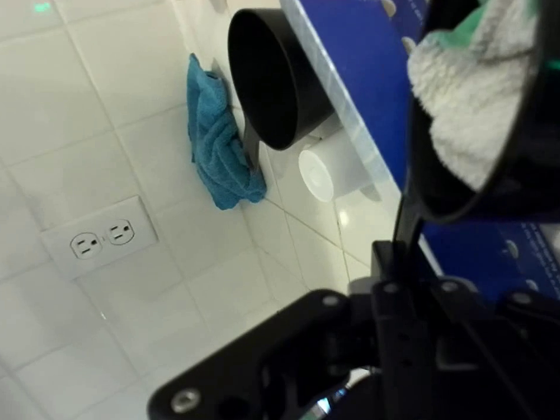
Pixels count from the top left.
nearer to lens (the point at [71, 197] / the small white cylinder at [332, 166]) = the small white cylinder at [332, 166]
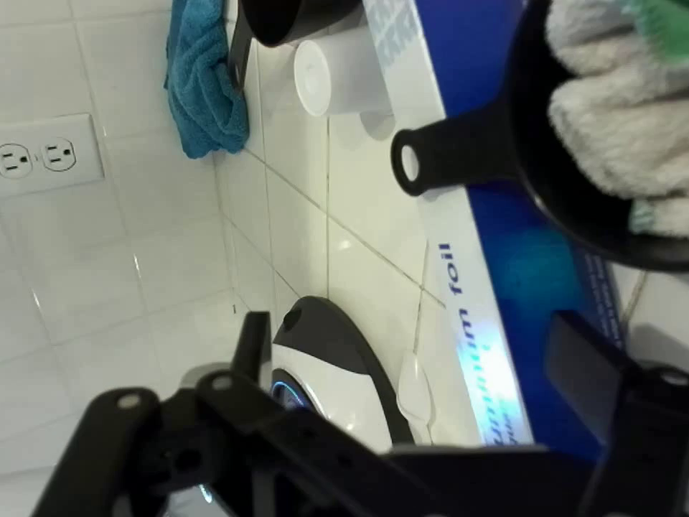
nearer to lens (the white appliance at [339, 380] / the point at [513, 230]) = the point at [513, 230]
